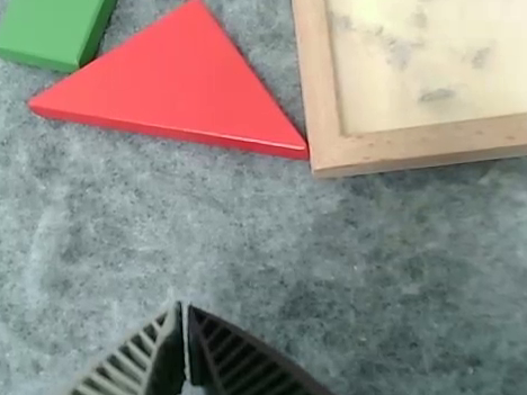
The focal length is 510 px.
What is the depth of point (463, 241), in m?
0.141
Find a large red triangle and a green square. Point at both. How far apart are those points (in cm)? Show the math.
Large red triangle: pixel (179, 81), depth ≈ 16.1 cm
Green square: pixel (51, 27), depth ≈ 16.8 cm
Offset across the image ≈ 4.7 cm
Depth offset = 16.8 − 16.1 = 0.7 cm
Distance = √(offset across the image² + depth offset²) = √(4.7² + 0.7²) = 4.8 cm
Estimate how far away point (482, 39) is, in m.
0.151
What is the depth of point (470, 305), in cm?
13.8
